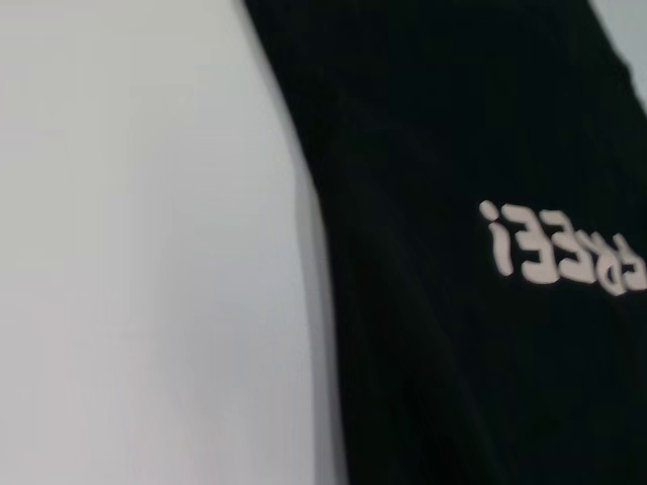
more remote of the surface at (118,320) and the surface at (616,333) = surface at (616,333)
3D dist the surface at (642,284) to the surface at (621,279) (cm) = 3.0
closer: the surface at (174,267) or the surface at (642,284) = surface at (174,267)
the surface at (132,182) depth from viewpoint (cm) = 24.0
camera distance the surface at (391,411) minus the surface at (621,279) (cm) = -18.7
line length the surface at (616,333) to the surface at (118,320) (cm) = 32.2
